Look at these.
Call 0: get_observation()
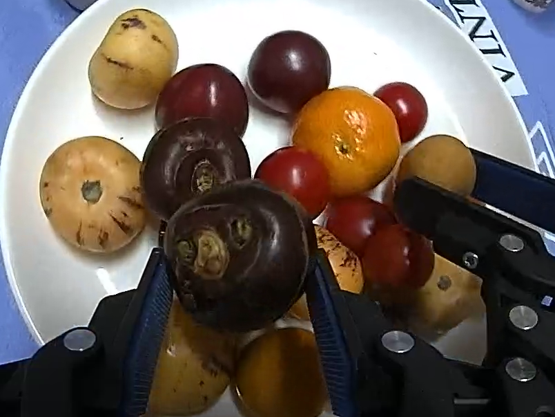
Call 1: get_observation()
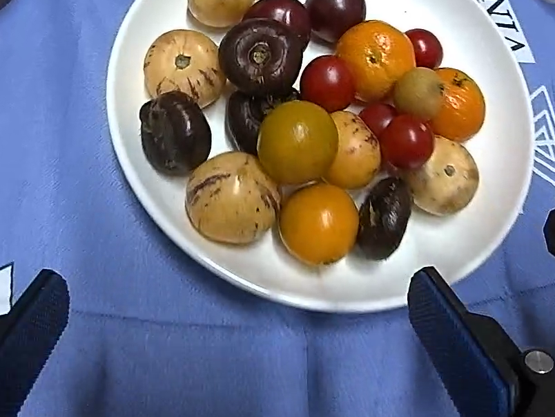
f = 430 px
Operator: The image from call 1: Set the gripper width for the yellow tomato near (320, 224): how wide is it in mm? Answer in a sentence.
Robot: Measured across, the yellow tomato near (320, 224) comes to 37 mm.
